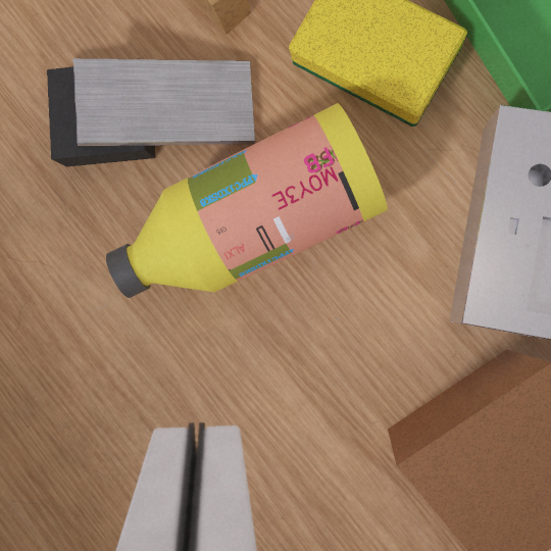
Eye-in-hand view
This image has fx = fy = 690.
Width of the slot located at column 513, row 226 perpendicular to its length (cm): 0.5
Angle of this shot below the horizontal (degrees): 83
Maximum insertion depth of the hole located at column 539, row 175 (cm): 1.6
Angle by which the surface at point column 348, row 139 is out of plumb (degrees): 80
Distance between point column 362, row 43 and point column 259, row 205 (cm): 12.1
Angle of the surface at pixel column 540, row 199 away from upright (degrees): 90
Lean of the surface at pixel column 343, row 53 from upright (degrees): 90
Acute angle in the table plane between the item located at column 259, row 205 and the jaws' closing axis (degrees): 23
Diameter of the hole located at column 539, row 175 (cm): 1.2
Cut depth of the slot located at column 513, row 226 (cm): 0.4
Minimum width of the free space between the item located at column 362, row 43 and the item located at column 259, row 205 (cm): 1.8
